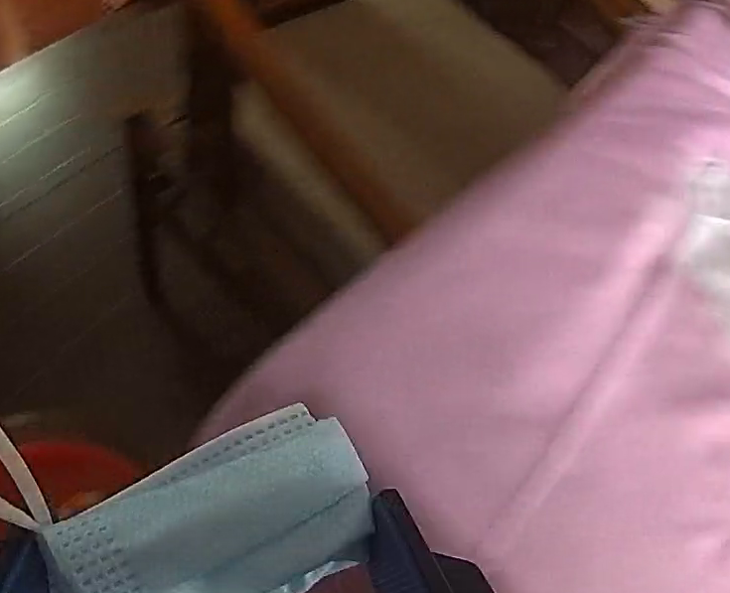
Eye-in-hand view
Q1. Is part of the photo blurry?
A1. Yes, the background is blurry.

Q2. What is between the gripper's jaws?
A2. A folded face mask.

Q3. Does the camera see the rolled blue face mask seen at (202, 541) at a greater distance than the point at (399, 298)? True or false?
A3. False.

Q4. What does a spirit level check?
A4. Whether a surface is level.

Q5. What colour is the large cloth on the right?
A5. The large cloth is pink.

